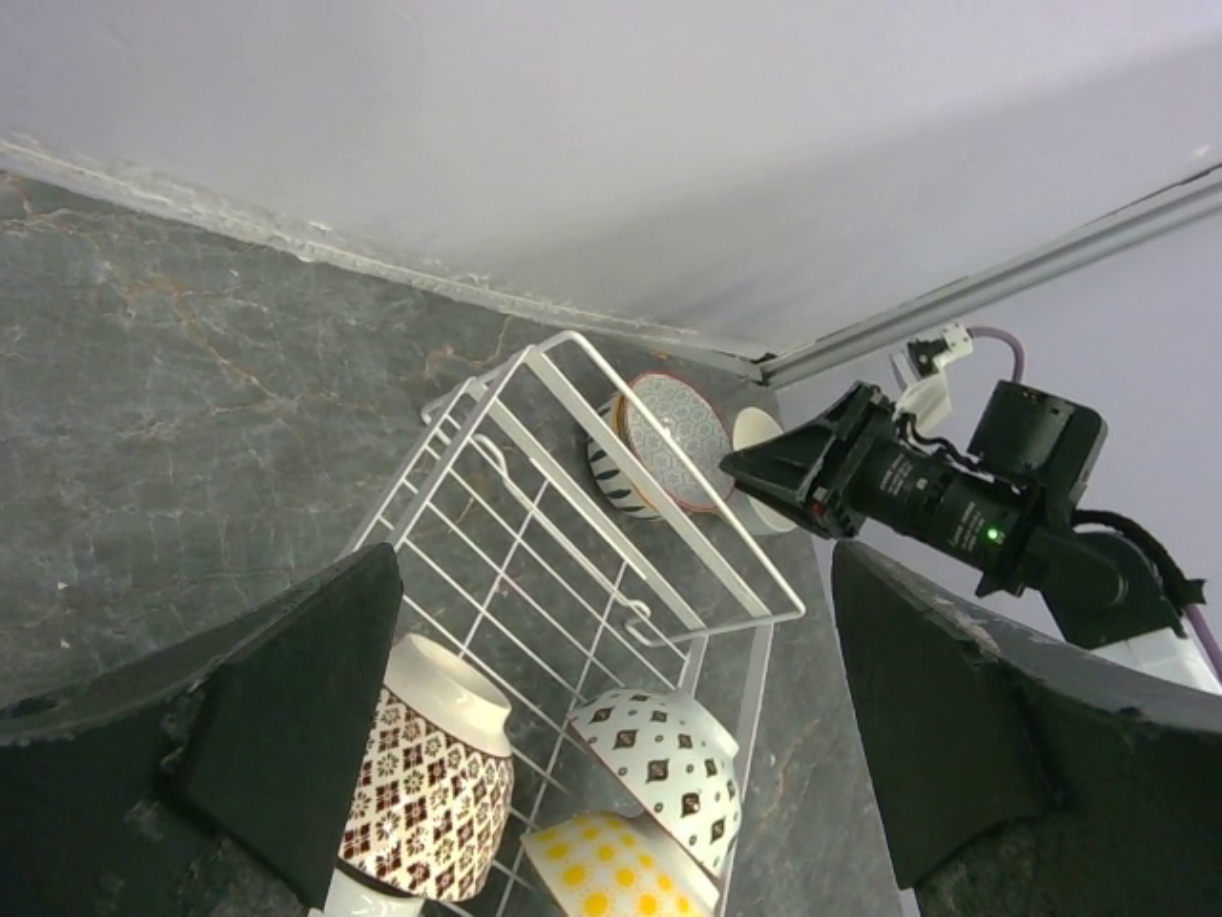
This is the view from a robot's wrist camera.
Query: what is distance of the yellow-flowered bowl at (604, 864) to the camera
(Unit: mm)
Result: ~334 mm
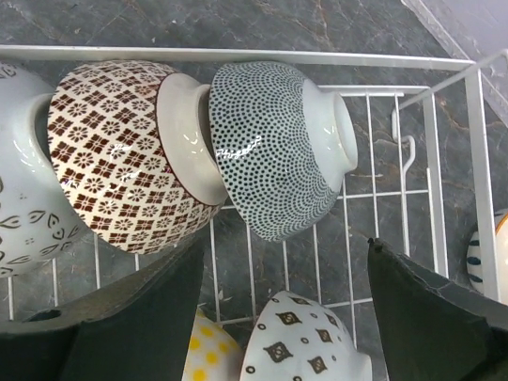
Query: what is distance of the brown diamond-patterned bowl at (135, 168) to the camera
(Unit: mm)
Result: ~169 mm
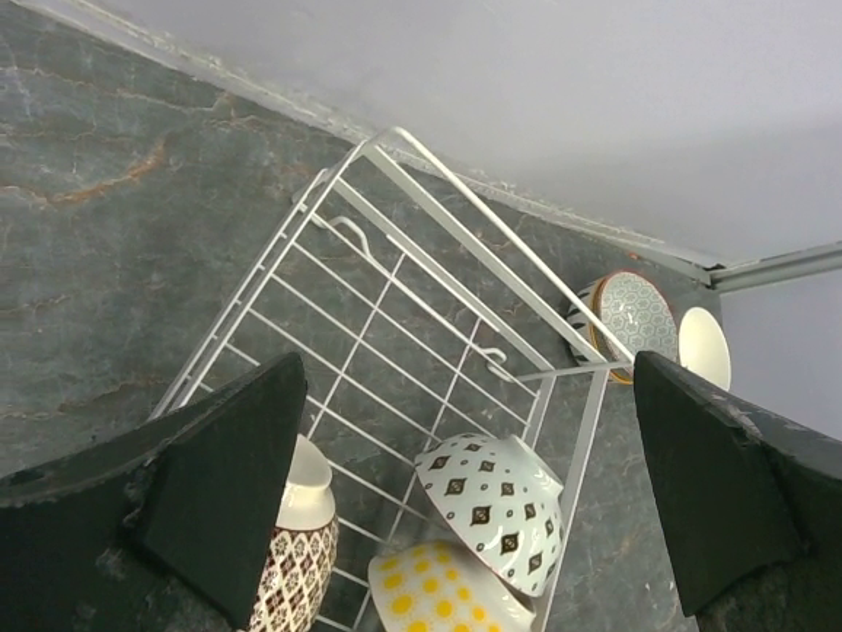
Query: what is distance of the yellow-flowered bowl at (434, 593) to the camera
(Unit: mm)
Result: ~296 mm
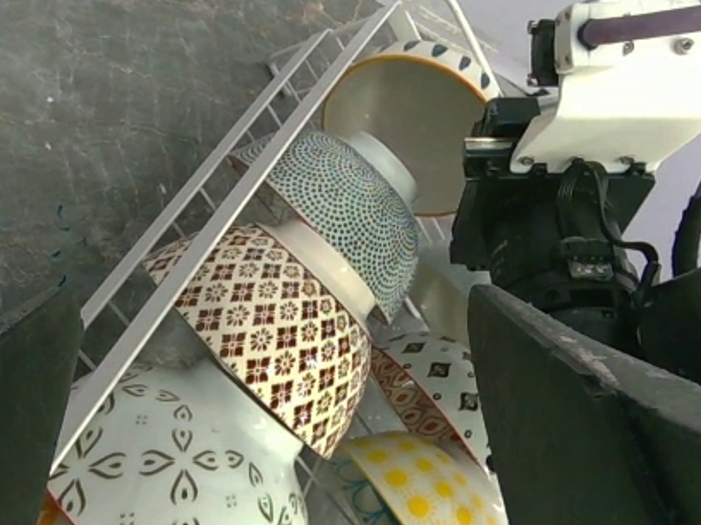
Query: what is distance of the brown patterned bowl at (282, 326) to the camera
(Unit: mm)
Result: ~244 mm
